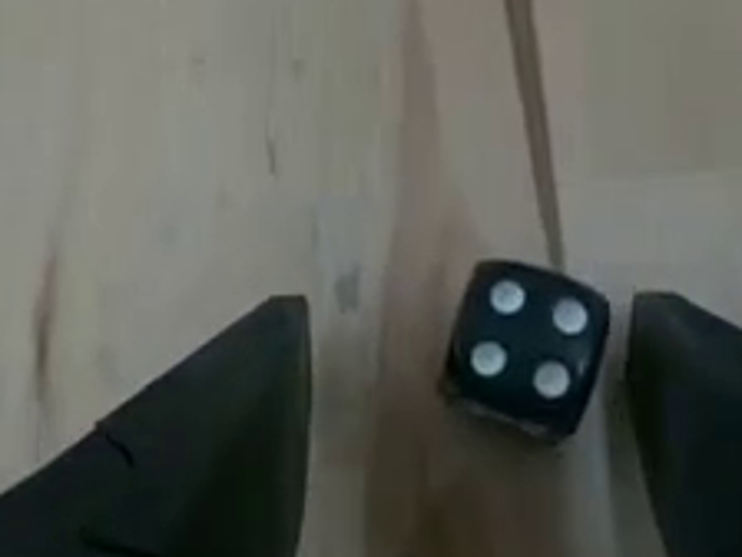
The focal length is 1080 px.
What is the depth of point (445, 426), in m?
0.110
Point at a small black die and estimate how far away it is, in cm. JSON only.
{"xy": [528, 333], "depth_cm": 10.2}
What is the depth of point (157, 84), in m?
0.124
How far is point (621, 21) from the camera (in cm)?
12.3
